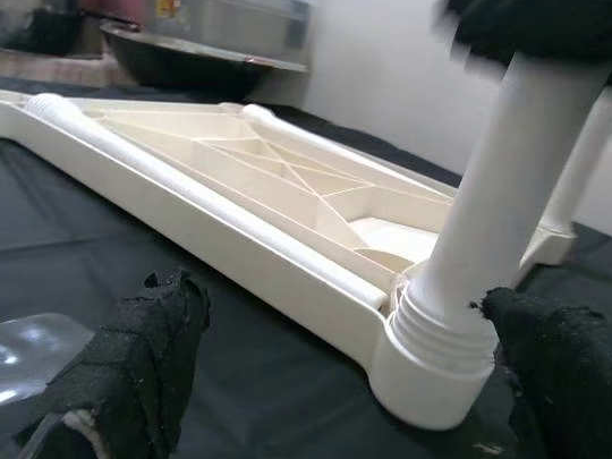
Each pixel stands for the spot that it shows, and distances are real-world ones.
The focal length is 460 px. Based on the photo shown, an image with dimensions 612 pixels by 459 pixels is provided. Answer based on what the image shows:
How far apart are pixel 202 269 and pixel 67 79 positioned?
85.9 centimetres

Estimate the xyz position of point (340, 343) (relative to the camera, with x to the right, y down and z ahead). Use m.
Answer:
(0.020, 0.065, 0.258)

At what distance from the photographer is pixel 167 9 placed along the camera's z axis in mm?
879

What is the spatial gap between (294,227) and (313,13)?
0.767 m

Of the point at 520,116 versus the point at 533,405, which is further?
the point at 520,116

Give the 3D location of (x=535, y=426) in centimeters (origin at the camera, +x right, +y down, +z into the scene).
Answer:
(4.3, 3.7, 8.2)

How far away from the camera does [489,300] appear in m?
0.106

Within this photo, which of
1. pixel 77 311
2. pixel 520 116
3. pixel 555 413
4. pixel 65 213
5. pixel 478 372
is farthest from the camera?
pixel 65 213

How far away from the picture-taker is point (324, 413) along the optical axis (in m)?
0.219

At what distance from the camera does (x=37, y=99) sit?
460 mm

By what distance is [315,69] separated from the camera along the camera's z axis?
3.214 ft

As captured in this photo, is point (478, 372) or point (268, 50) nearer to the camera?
point (478, 372)

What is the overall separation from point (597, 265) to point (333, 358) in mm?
410

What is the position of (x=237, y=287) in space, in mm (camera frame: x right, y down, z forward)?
(-46, 38, 306)

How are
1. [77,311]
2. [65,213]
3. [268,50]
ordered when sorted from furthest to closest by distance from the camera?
[268,50] > [65,213] > [77,311]

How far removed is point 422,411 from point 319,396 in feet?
0.168

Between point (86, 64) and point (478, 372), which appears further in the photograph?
point (86, 64)

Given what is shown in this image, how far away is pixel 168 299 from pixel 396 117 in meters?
0.842

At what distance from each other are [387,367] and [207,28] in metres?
0.766

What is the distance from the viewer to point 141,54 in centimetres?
84.5

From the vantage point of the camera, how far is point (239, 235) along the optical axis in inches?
11.39

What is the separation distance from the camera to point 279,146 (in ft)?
1.905

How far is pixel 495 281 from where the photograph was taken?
193 mm
